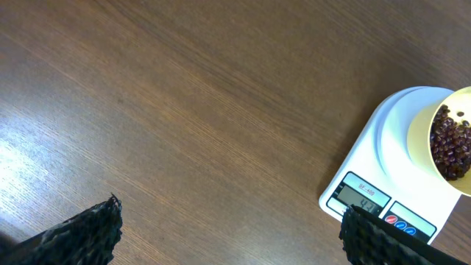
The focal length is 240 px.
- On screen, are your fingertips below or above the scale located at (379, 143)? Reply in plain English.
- The fingertips appear below the scale located at (379, 143) in the image.
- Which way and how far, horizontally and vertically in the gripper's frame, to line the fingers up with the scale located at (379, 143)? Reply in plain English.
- You'd move 18.2 cm right and 7.2 cm down.
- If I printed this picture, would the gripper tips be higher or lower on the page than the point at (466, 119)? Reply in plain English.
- In the picture, the gripper tips appear lower than the point at (466, 119).
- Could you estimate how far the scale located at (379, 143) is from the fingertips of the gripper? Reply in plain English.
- 27.5 cm.
